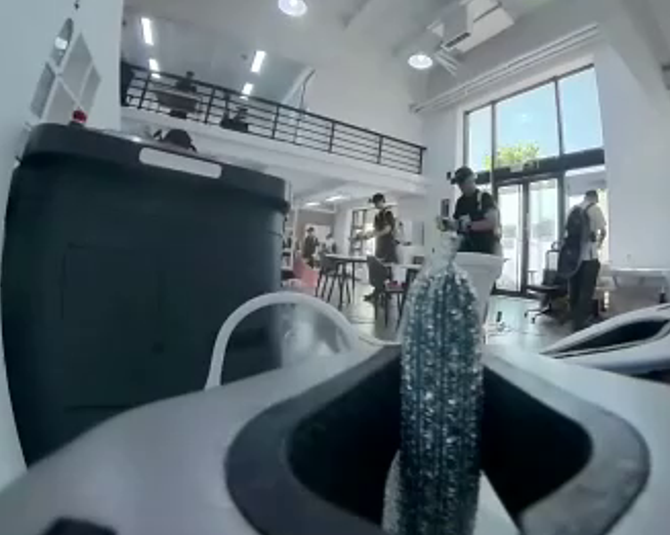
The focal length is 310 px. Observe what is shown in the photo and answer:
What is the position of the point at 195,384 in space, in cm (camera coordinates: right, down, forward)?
(-25.8, 21.7, 58.3)

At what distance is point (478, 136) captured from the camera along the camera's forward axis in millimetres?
5741

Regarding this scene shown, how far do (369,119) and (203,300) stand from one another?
6726 mm

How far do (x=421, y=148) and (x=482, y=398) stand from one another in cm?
763.5

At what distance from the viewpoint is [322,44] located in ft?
17.158

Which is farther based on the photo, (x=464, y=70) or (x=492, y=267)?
(x=464, y=70)

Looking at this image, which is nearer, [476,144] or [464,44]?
[464,44]

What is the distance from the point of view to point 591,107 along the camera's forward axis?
11.120 feet

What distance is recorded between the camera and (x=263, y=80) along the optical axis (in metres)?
5.622

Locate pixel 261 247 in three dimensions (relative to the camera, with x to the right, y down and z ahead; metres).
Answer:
(-0.151, -0.039, 0.653)

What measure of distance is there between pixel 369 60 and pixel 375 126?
1.520 metres

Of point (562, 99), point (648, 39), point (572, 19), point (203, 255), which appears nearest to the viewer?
point (203, 255)

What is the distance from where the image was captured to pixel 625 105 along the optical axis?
8.813 ft

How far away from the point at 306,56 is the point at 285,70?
572mm

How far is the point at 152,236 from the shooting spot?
0.507m

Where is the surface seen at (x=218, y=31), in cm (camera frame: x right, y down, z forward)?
(-238.5, -398.9, 459.1)

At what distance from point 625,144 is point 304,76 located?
20.078 feet

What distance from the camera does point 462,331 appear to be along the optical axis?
8.0 centimetres

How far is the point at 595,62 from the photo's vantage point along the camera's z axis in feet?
9.716

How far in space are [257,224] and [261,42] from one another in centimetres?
598.5

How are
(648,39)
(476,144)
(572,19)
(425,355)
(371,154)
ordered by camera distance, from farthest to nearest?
(371,154) > (476,144) > (572,19) > (648,39) > (425,355)

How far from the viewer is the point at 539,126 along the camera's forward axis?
4374mm

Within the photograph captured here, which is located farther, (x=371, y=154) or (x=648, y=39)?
(x=371, y=154)
